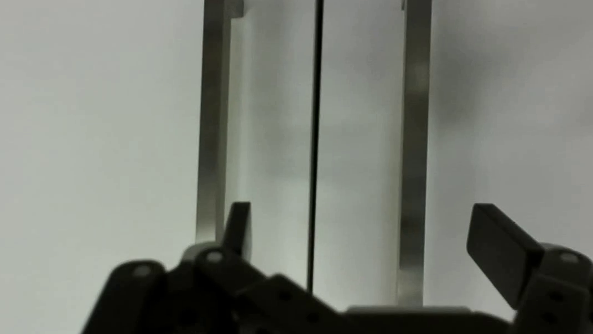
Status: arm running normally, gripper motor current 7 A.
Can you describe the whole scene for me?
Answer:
Two plain, pale door-like panels fill the view, separated by a thin dark vertical gap. A long, straight metal handle runs vertically on each side of the gap. Dark gripper fingers reach in from the bottom of the photo, spread apart.
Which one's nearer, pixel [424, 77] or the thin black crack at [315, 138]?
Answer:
pixel [424, 77]
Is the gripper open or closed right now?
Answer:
The gripper is open.
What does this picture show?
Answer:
It shows a close view of two pale panels that look like cupboard doors, each with a long metal handle, with a black gripper in front of them.
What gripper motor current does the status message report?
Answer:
The reported gripper motor current is 7 A.
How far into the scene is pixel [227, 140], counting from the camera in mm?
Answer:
about 261 mm
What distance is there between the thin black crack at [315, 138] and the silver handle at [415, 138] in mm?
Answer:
about 68 mm
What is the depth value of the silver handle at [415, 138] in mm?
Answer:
about 205 mm
